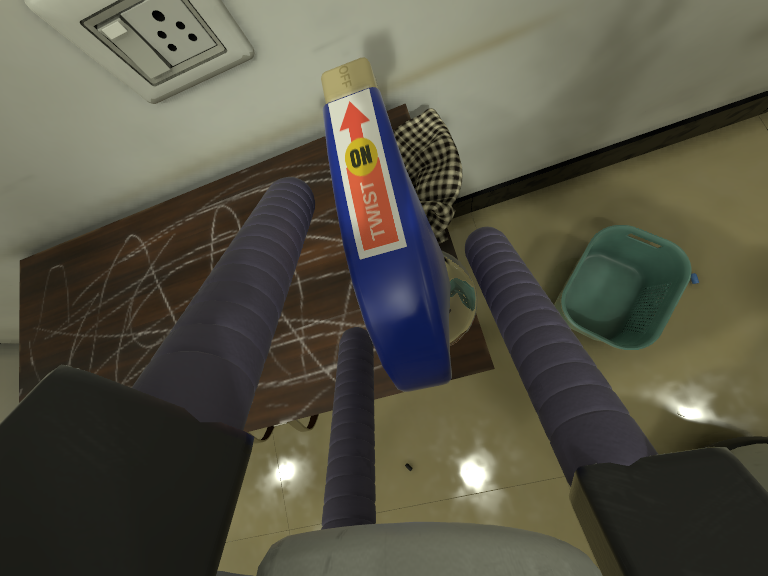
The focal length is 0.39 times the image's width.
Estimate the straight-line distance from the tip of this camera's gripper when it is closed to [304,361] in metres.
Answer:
0.241

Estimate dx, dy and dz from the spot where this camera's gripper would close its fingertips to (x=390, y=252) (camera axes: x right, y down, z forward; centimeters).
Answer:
(0.4, 0.2, -5.3)

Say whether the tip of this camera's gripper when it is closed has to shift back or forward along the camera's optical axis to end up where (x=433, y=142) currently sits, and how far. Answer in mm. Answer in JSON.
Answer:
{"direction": "forward", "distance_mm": 183}

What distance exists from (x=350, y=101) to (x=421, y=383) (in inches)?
3.56

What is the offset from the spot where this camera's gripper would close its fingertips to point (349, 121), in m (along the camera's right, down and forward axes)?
(-0.008, -0.039, -0.043)

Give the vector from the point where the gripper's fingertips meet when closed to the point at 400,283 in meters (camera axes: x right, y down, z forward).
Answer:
(0.007, 0.010, -0.053)

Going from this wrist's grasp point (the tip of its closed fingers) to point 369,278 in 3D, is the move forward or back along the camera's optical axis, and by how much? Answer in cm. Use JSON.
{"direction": "back", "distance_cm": 5.2}

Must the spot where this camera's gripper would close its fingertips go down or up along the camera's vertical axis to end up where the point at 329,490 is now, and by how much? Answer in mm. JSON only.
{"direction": "down", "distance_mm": 76}

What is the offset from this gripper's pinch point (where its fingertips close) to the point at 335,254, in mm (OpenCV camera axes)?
(-53, -26, 221)

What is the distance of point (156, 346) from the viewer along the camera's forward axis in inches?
15.45

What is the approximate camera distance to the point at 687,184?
662mm

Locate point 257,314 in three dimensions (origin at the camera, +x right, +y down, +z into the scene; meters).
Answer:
(-0.024, 0.005, 0.061)

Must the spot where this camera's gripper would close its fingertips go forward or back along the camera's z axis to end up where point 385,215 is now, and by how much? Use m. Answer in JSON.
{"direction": "back", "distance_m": 0.052}

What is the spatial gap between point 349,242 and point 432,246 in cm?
2.8

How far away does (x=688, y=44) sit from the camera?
422 mm

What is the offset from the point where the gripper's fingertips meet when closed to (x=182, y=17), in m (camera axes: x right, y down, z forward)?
(-0.150, -0.193, 0.101)

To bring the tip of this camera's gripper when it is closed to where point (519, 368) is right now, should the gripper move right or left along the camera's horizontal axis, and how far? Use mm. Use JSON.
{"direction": "right", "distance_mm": 37}

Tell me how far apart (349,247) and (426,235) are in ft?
0.079

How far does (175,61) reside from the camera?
26.9cm

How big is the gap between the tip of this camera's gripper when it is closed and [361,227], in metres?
0.051
